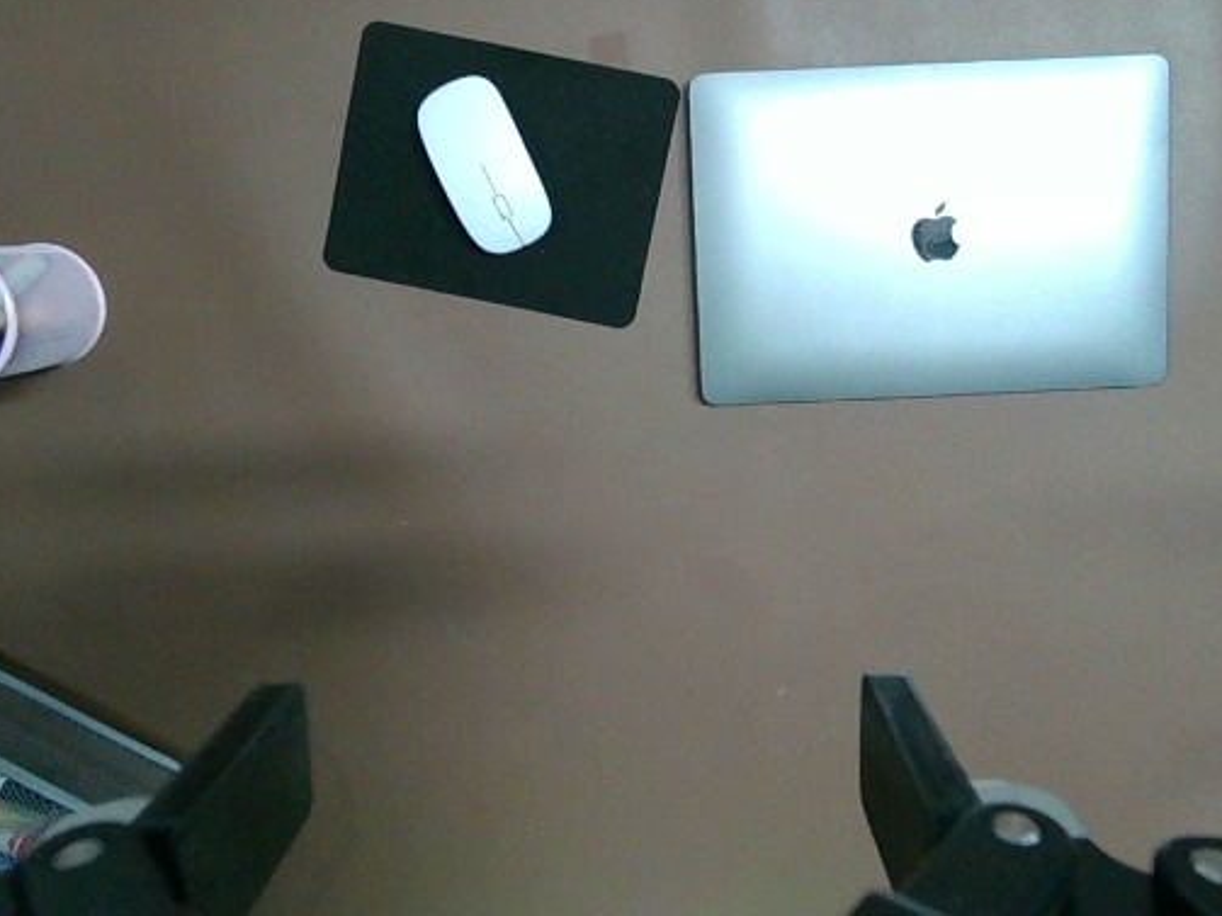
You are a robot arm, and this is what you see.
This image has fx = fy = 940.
How far does the camera sit from the silver-grey laptop in centimeters?
about 59.9 cm
Tell me the width of the silver-grey laptop in the real world. (in centimeters)
about 20.8 cm
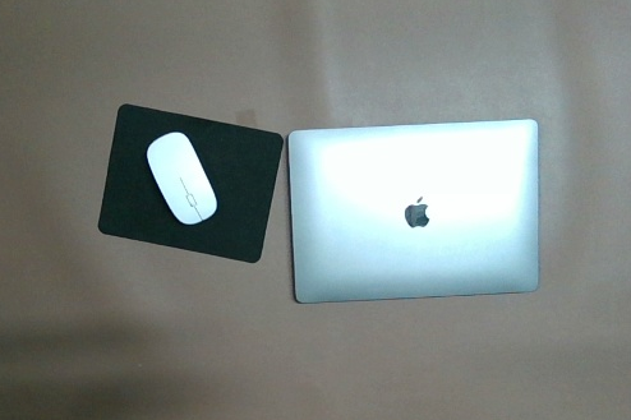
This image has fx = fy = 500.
How far does the camera sit from the silver-grey laptop in centimeters?
about 60.4 cm
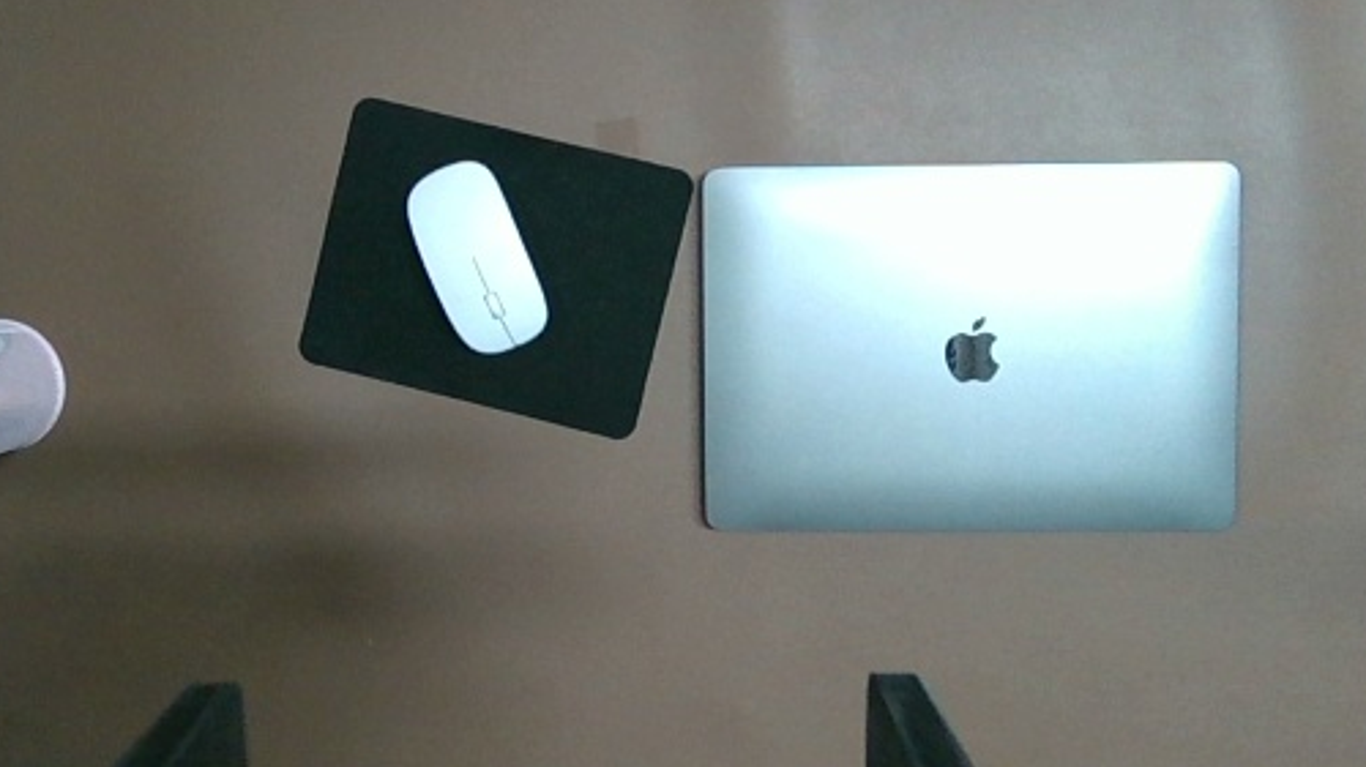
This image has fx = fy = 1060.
How far does the camera sit from the silver-grey laptop in centimeters?
about 60.5 cm
